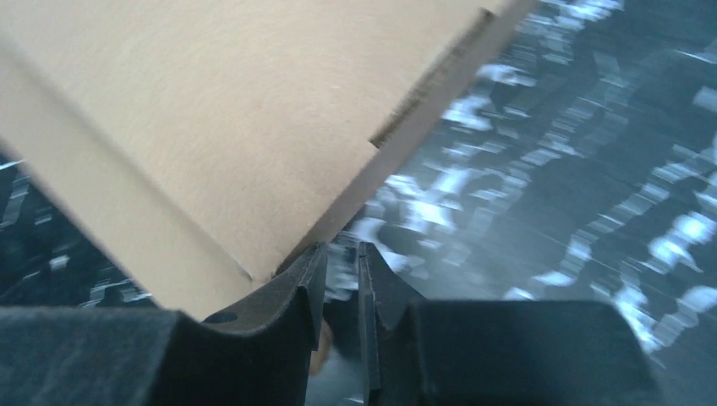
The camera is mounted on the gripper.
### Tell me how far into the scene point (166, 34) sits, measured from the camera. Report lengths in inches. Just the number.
6.5

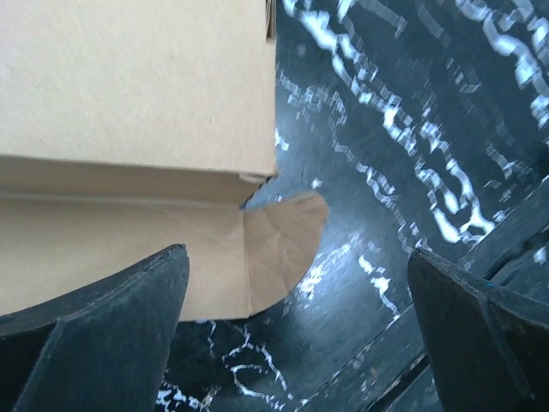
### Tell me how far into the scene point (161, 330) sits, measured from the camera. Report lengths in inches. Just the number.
4.9

